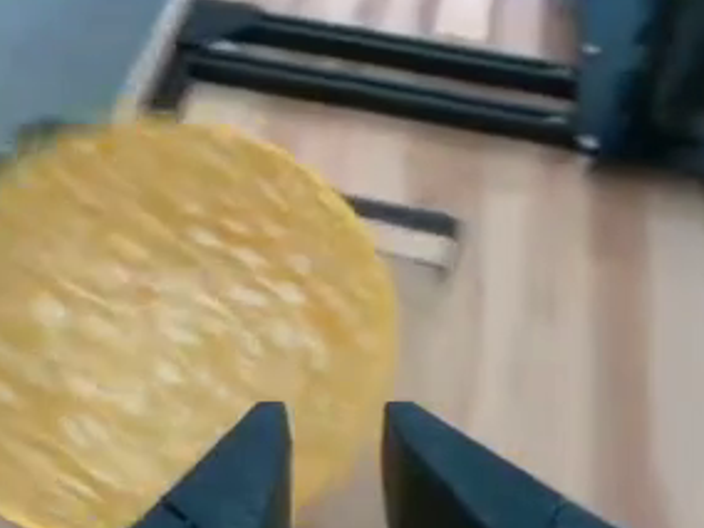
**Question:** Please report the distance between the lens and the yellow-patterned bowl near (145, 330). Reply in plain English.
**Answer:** It's roughly 20.8 cm from the lens.

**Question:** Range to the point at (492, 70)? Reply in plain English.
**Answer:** Depth: 67.2 cm.

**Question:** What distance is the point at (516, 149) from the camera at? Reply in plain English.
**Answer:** Maybe 65.0 cm.

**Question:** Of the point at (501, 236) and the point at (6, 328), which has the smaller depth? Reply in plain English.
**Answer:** the point at (6, 328)

